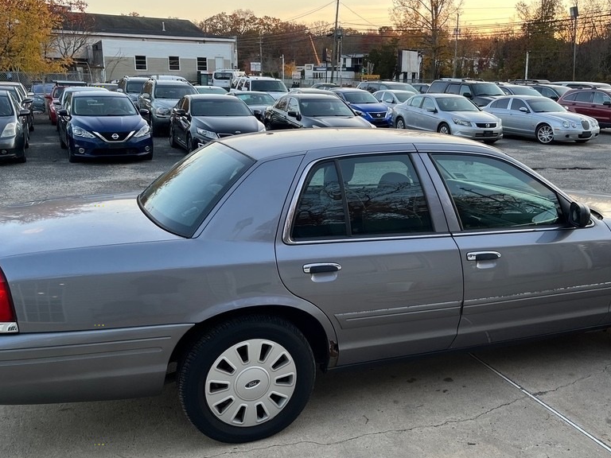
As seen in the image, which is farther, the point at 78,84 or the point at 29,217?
the point at 78,84

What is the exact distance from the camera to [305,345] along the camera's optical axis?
315 centimetres

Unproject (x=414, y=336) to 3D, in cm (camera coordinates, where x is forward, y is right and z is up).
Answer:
(338, 62, -61)

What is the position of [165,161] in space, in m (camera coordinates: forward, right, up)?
(13.84, -3.16, 1.53)

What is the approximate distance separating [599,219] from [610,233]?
0.13m

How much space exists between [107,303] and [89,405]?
107 centimetres

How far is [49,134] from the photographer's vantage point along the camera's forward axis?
63.6ft

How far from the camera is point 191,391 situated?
2998mm

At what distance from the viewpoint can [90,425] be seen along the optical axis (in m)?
3.38

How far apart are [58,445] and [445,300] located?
7.23ft

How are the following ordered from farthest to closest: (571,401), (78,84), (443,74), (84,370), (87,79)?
1. (443,74)
2. (87,79)
3. (78,84)
4. (571,401)
5. (84,370)

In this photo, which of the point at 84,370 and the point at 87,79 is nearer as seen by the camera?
the point at 84,370

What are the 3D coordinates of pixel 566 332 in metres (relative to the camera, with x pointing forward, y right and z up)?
(3.81, 1.71, -0.68)

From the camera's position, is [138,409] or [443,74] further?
[443,74]

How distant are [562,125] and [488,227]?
1635 centimetres

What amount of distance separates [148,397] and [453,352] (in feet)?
6.13

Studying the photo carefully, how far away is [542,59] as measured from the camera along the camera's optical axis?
57.2 m

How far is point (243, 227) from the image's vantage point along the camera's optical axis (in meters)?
3.07

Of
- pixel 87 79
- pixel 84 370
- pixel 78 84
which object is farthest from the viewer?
pixel 87 79

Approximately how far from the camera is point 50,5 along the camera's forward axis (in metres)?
31.3

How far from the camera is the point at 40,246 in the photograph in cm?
299

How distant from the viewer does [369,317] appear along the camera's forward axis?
127 inches

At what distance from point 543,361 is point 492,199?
128 centimetres
